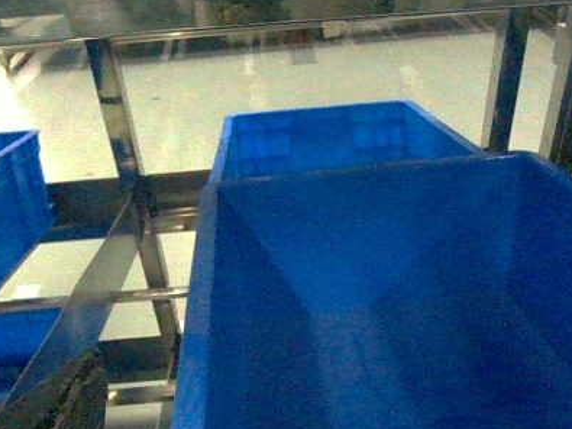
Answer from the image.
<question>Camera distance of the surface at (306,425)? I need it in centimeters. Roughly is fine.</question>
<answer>50 centimeters.</answer>
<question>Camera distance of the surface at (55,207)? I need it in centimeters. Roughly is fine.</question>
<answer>104 centimeters.</answer>
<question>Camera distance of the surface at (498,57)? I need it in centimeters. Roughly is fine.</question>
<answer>96 centimeters.</answer>
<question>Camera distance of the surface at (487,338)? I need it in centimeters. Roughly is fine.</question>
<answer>60 centimeters.</answer>
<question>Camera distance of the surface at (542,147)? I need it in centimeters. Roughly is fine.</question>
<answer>102 centimeters.</answer>
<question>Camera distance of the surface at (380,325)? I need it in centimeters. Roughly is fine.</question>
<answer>63 centimeters.</answer>
